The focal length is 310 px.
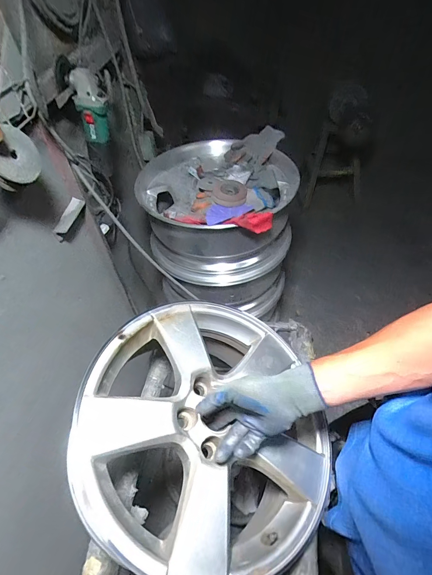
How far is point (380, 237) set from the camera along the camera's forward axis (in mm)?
1751

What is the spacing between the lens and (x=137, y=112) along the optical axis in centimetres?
110.1

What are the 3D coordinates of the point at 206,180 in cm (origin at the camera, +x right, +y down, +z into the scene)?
(-2.7, -31.4, 91.7)

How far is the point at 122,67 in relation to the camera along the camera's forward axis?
0.98 m

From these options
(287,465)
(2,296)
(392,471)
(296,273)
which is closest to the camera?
(392,471)

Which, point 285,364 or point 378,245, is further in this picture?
point 378,245

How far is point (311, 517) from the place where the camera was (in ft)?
1.53

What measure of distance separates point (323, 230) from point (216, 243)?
3.254ft

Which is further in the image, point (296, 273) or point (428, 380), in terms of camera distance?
point (296, 273)

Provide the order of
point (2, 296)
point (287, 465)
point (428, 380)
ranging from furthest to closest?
point (2, 296), point (287, 465), point (428, 380)

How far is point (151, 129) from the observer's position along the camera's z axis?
1.14 metres

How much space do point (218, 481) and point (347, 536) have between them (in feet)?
0.63

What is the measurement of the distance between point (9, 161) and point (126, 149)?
68.0cm

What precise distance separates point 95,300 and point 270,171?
0.65 m

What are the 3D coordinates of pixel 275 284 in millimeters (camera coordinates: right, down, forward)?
(219, -10, 1138)

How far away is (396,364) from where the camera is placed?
370mm

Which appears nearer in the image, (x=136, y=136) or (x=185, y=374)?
(x=185, y=374)

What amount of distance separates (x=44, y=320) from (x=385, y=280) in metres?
1.71

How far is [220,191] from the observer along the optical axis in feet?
2.84

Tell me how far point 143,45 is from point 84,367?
1461 mm

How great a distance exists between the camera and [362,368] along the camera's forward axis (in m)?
0.39

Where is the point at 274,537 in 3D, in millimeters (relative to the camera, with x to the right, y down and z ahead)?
(84, 360, 437)

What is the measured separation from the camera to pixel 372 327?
4.851ft
